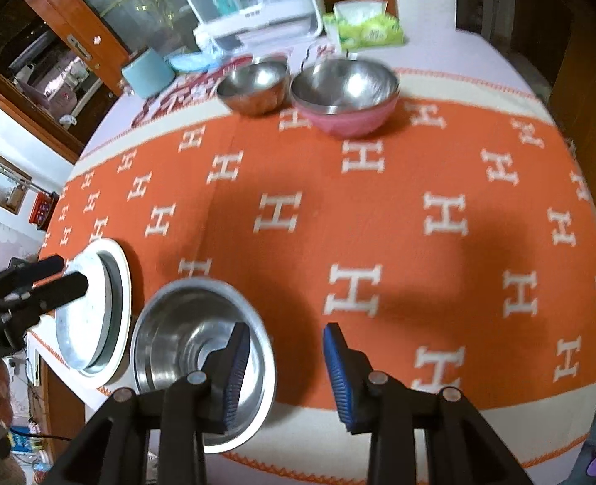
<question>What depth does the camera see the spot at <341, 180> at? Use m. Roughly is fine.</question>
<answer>Roughly 0.26 metres from the viewpoint.</answer>
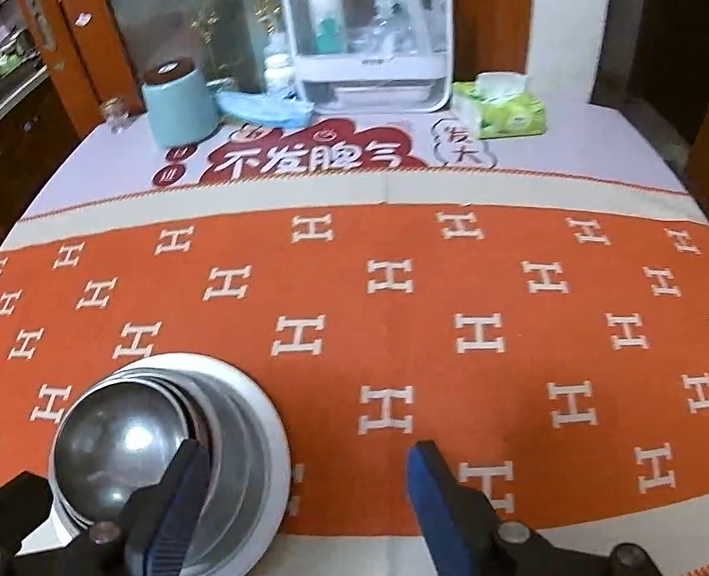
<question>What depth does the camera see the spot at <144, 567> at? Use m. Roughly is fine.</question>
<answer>Roughly 0.07 metres from the viewpoint.</answer>
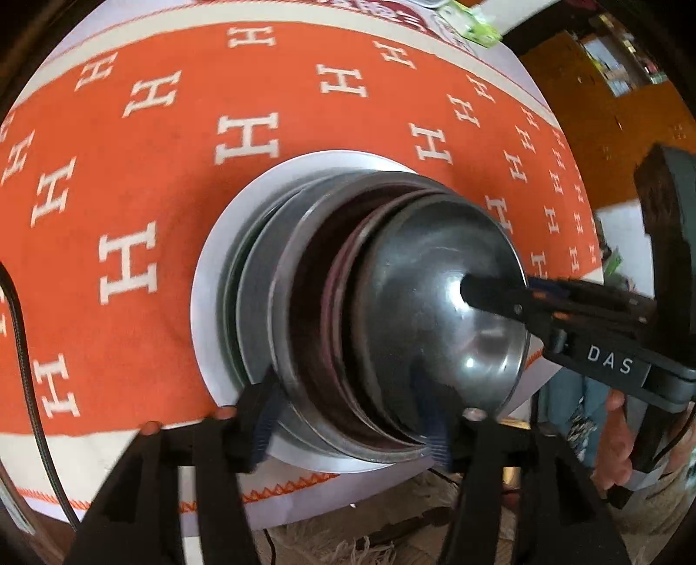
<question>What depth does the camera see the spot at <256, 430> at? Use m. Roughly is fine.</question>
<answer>Roughly 0.07 metres from the viewpoint.</answer>
